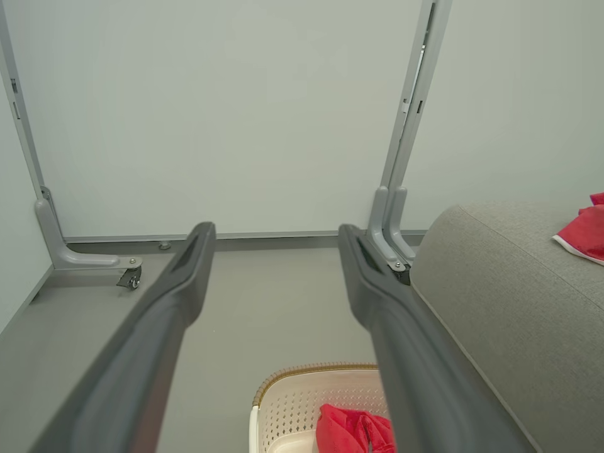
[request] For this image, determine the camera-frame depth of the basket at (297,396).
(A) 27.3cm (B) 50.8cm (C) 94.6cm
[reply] (B) 50.8cm
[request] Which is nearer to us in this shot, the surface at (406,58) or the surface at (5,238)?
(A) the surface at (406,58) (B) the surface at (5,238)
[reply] (B) the surface at (5,238)
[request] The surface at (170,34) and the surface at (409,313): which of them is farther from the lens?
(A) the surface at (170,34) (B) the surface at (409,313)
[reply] (A) the surface at (170,34)
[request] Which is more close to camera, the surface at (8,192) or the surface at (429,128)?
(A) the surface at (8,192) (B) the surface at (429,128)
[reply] (A) the surface at (8,192)
